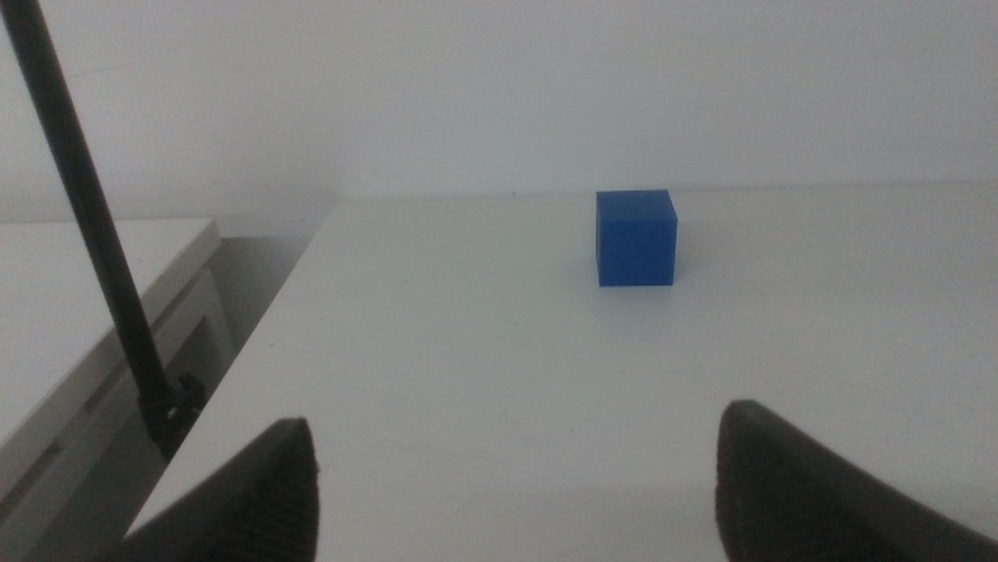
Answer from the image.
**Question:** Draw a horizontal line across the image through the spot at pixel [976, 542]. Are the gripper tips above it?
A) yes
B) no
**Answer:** A) yes

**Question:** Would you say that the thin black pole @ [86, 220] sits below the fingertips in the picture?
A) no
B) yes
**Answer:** A) no

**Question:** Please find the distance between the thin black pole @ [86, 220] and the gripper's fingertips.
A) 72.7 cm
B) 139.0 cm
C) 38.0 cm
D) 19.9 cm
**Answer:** C) 38.0 cm

